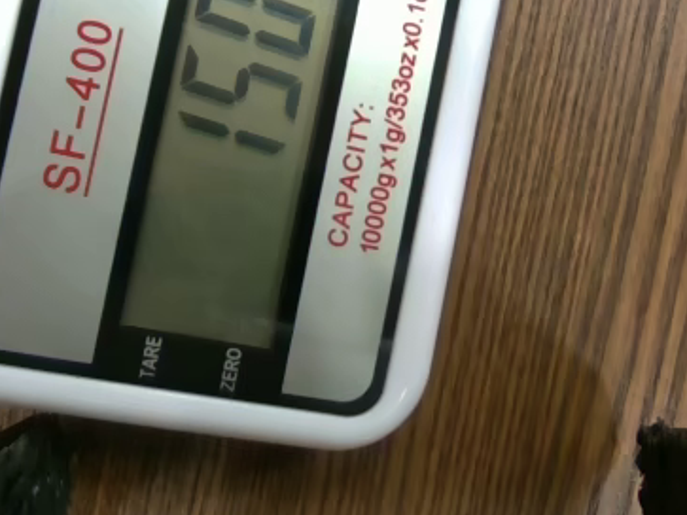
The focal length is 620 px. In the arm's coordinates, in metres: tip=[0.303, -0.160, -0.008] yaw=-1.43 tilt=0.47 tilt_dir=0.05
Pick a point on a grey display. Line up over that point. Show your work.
Grey display: pixel (231, 150)
Where the gripper would land: (362, 439)
Error right in the image ≈ -0.018 m
Error up in the image ≈ 0.045 m
Image right, in the arm's axes = (cos(yaw), sin(yaw)) = (cos(-1.43), sin(-1.43)) = (0.140, -0.990)
Image up, in the arm's axes = (-sin(yaw), cos(yaw)) = (0.990, 0.140)
Move = error right × image right + error up × image up = -0.018 × (0.140, -0.990) + 0.045 × (0.990, 0.140) = (0.042, 0.024) m
Target = tip + move = (0.303, -0.160) + (0.042, 0.024) = (0.345, -0.136) m
Length of the move = √(0.042² + 0.024²) = 0.048 m
Lined up already (within 0.02 m)? 0.048 ≥ 0.02, so no
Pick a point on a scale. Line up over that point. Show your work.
Scale: pixel (123, 95)
Where the gripper would land: (362, 439)
Error right in the image ≈ -0.032 m
Error up in the image ≈ 0.051 m
Image right, in the arm's axes = (cos(yaw), sin(yaw)) = (cos(-1.43), sin(-1.43)) = (0.140, -0.990)
Image up, in the arm's axes = (-sin(yaw), cos(yaw)) = (0.990, 0.140)
Move = error right × image right + error up × image up = -0.032 × (0.140, -0.990) + 0.051 × (0.990, 0.140) = (0.046, 0.039) m
Target = tip + move = (0.303, -0.160) + (0.046, 0.039) = (0.349, -0.121) m
Length of the move = √(0.046² + 0.039²) = 0.060 m
Lined up already (within 0.02 m)? 0.060 ≥ 0.02, so no
